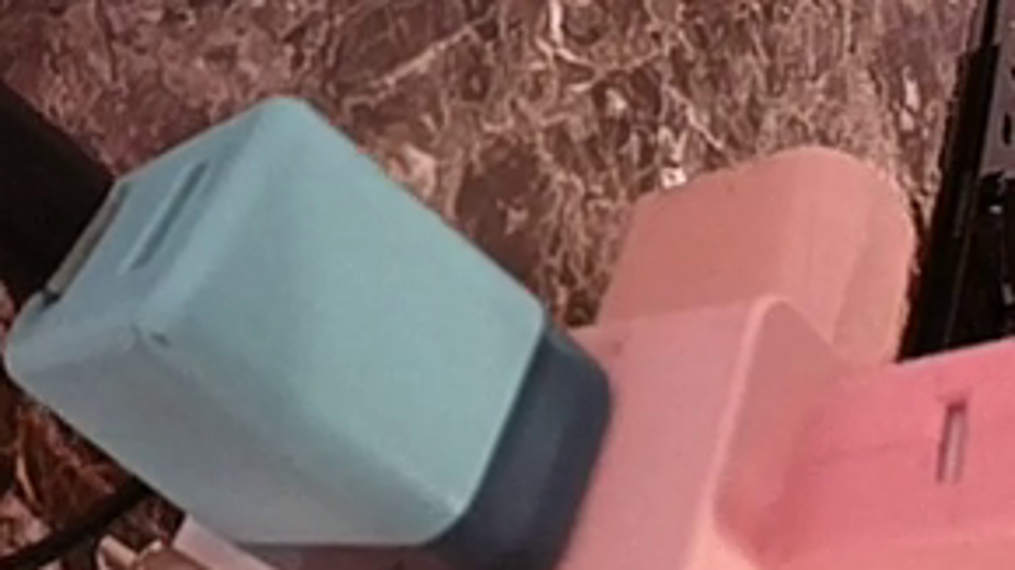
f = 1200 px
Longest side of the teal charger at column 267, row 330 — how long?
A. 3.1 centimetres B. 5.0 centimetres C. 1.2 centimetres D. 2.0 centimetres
B
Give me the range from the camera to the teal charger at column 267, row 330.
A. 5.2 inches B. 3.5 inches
B
